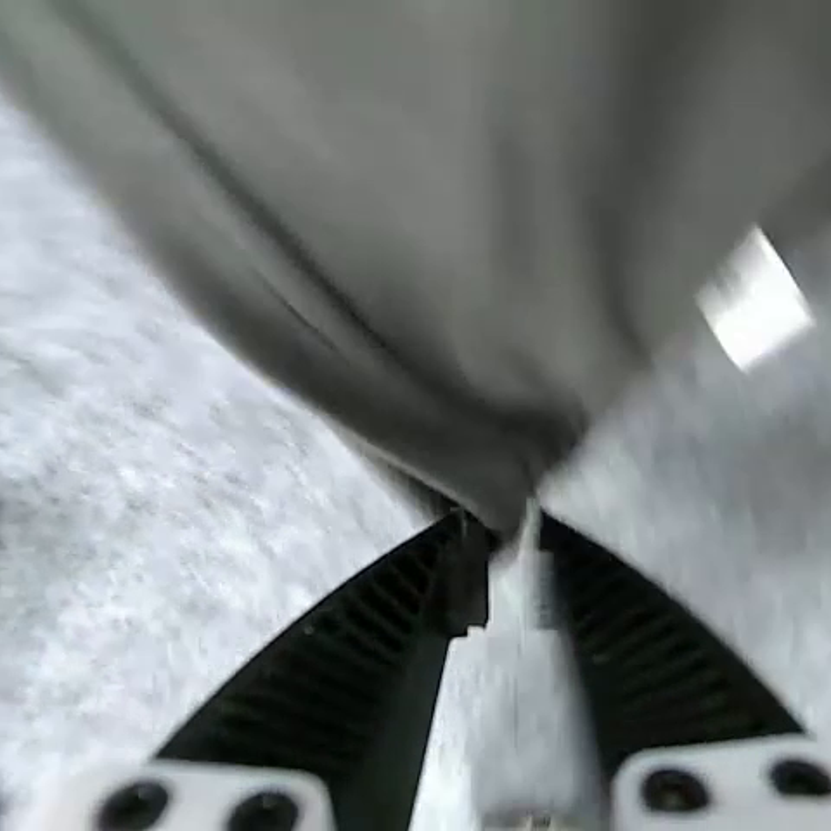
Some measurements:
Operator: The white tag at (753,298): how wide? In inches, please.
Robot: 0.7 inches
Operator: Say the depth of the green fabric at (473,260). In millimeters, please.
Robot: Close to 154 millimeters.
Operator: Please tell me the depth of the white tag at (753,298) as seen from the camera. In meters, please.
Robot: Roughly 0.160 meters from the viewpoint.
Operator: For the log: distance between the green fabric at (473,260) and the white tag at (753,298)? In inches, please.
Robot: Somewhere around 2.3 inches.
